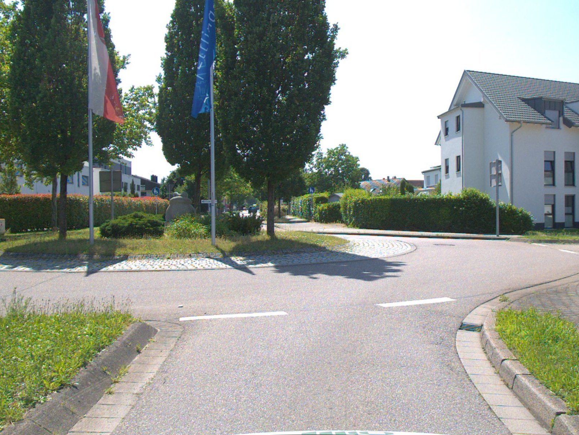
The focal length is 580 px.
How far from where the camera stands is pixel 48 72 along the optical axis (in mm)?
18815

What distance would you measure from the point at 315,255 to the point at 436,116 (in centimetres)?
3312

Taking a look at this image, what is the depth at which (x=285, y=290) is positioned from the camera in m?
10.6

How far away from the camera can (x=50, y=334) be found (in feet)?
21.0

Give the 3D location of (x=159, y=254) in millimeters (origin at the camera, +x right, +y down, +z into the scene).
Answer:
(-3457, 946, 15774)

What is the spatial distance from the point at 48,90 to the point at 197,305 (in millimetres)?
12655

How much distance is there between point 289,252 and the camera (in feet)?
55.2

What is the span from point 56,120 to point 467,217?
23403mm

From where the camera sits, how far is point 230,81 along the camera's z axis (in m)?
18.5

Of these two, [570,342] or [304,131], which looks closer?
[570,342]

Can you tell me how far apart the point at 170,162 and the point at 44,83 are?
7.34m

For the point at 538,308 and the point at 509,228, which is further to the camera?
the point at 509,228

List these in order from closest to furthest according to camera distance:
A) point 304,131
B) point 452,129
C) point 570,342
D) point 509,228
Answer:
point 570,342 → point 304,131 → point 509,228 → point 452,129

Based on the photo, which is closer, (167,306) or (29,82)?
(167,306)

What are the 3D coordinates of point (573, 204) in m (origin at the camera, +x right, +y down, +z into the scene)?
(19.80, -0.86, 39.88)

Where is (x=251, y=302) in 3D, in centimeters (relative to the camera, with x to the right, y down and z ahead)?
(-61, 130, 938)

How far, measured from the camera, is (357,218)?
39.9 meters

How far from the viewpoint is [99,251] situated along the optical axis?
16.1m

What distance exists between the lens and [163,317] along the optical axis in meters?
8.41

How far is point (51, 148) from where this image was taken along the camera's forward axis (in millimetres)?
18814

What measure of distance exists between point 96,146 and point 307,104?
7.10 meters

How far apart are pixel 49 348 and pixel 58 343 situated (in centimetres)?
33

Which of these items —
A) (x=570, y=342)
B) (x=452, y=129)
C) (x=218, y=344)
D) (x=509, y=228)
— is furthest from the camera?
(x=452, y=129)
